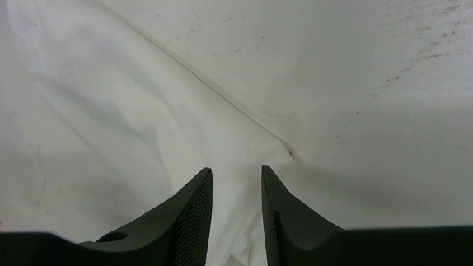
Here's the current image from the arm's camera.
Q: does the tool need to go right to center on the white garment located at x=158, y=125
A: Nope
Q: If the hand keeps moving straight where it points, how far until the fingertips are level with the white garment located at x=158, y=125? Answer in cm. Leave out the unit.
A: 8.1
